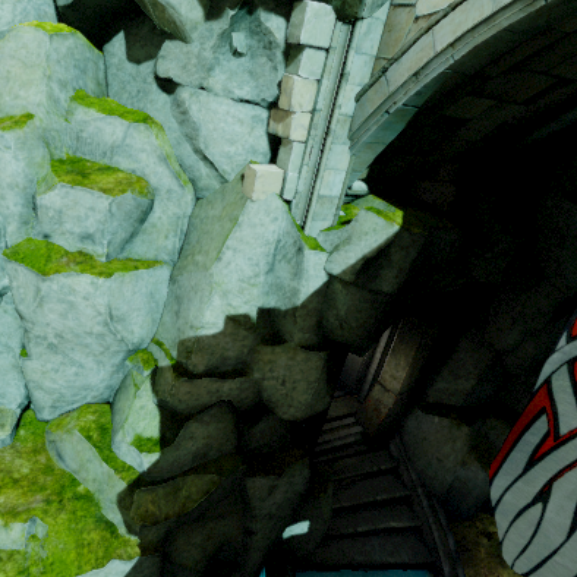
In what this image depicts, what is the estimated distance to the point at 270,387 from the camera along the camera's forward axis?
818 centimetres

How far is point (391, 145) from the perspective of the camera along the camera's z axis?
769 cm

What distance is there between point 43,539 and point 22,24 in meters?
8.11

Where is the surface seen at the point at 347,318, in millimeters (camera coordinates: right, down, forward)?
(900, 486, 7697)

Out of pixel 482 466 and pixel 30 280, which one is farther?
pixel 482 466

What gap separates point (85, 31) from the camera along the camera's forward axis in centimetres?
789

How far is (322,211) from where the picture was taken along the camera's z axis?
7482 mm

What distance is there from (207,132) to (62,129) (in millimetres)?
2484

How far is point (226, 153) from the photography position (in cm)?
736

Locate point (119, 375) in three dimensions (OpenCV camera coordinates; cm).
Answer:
(-312, 159, 823)

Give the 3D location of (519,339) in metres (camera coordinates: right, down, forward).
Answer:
(4.80, 1.08, 10.63)

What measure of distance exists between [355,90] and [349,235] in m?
2.04

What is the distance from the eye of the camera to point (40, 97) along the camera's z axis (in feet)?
23.2

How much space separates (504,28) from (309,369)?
537 cm

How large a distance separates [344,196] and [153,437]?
5.22 meters

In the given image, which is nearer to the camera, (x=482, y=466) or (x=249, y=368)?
(x=249, y=368)

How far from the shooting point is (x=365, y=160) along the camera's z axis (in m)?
7.49

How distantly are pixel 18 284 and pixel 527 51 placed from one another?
7.80m

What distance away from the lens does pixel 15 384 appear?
8004 mm

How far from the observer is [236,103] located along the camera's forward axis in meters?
7.11

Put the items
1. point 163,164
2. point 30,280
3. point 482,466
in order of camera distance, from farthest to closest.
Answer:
point 482,466, point 163,164, point 30,280

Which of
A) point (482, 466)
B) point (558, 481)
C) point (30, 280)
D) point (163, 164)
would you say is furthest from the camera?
point (482, 466)

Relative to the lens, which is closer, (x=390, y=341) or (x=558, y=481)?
(x=558, y=481)
